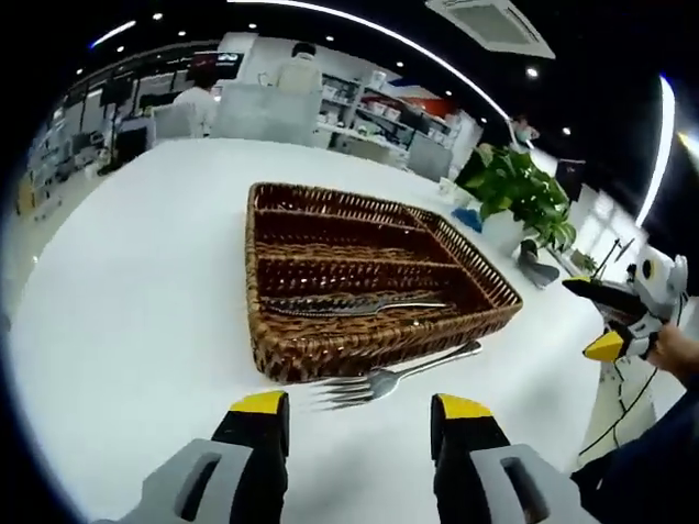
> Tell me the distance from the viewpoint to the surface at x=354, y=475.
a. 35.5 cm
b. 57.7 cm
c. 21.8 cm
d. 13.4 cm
d
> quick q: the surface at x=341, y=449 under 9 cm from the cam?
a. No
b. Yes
a
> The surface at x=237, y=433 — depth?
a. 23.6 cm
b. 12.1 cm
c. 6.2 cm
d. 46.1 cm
c
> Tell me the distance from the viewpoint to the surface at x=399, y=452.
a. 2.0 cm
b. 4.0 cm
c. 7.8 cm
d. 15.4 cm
d
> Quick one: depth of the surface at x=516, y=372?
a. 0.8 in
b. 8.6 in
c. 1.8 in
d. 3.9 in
b
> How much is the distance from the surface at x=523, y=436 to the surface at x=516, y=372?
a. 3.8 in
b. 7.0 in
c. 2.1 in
a
